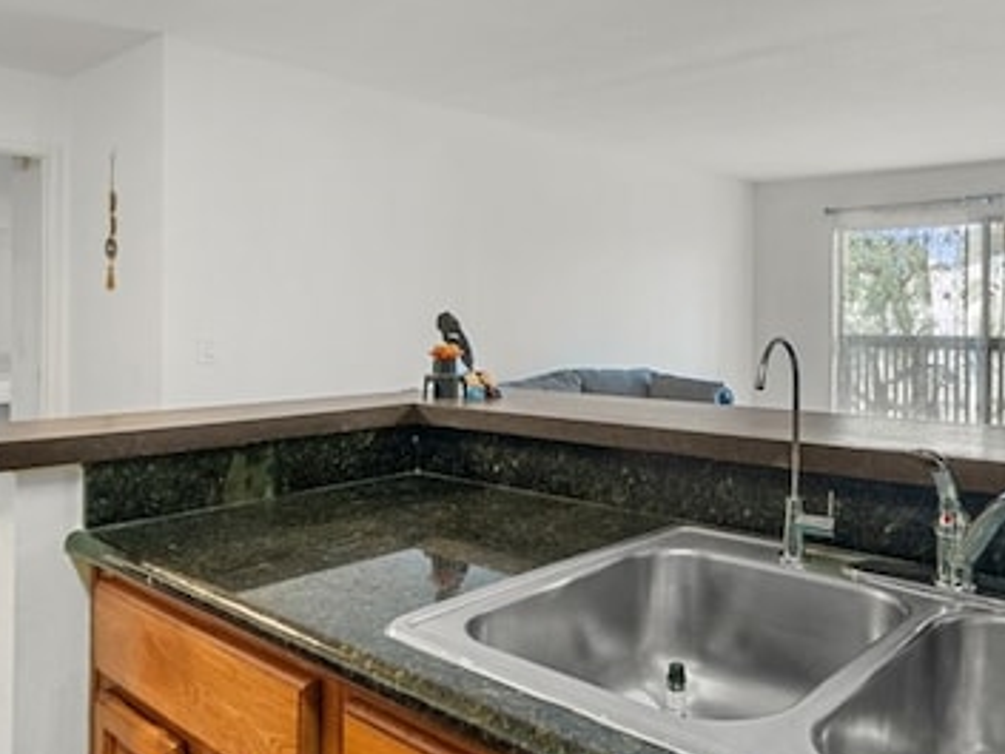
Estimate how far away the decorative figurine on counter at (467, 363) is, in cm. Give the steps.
Edge pixels: (438, 313), (492, 400)
True size ≈ 24.7 cm
Size in pixels = √((492 − 438)² + (400 − 313)²) = 102 px
Focal length ≈ 850 px
Depth = focal length × true size ÷ size in pixels = 850 × 24.7 ÷ 102 = 205.8 cm
